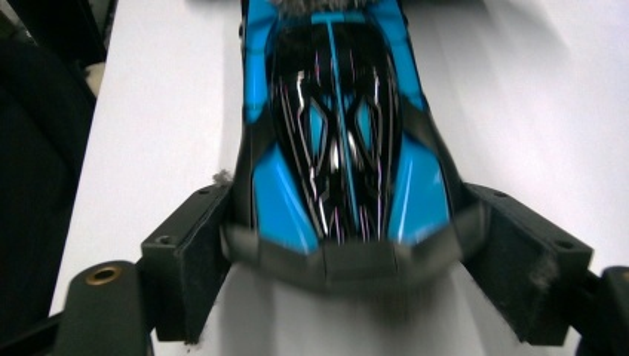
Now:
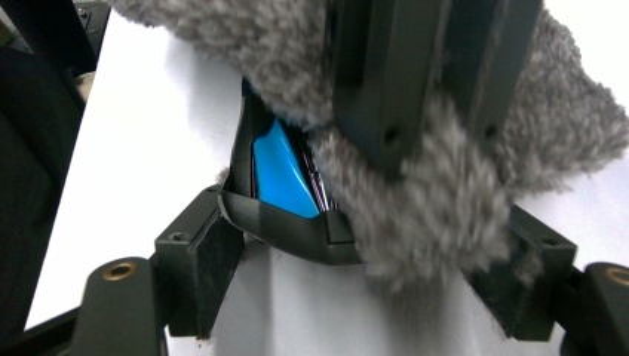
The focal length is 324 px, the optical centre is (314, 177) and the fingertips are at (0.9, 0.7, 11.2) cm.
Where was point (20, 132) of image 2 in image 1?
[34, 123]
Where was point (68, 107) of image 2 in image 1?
[79, 99]
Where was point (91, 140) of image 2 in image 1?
[102, 136]
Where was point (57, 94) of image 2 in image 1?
[66, 86]
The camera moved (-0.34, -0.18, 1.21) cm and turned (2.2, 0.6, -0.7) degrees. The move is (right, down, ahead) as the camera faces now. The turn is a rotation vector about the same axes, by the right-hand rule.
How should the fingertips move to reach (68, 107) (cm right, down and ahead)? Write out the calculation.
In image 1: (79, 99)
Lens distortion: small
Corrected for the turn = (79, 99) rotated by (-2.2, -0.6, 0.7) degrees = (77, 109)
Parallax in x = 77 - 68 = 9 px, too small to triangulate
Estimated depth: about 22.7 cm
Right of the camera: about -17.4 cm
Down from the camera: about -5.0 cm
From the fingertips = (right, down, depth) - fingertips = (-17.4, -5.0, 22.7) - (0.9, 0.7, 11.2) = (-18.3, -5.7, 11.5) cm
If I closed now, would that point be between the fingertips? no
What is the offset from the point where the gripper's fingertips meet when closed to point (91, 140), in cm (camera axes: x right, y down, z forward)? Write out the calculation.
In image 1: (102, 136)
Lens distortion: small
Corrected for the turn = (102, 136) rotated by (-2.2, -0.6, 0.7) degrees = (98, 146)
Parallax in x = 98 - 91 = 7 px, too small to triangulate
Estimated depth: about 12.2 cm
Right of the camera = (x - centre x) * depth / focal length = (91 - 314) * 12.2 / 324 = -8.4 cm
Down from the camera = (y - centre y) * depth / focal length = (140 - 177) * 12.2 / 324 = -1.4 cm
From the fingertips = (right, down, depth) - fingertips = (-8.4, -1.4, 12.2) - (0.9, 0.7, 11.2) = (-9.3, -2.1, 1.0) cm
If I closed now, would that point be between the fingertips? no
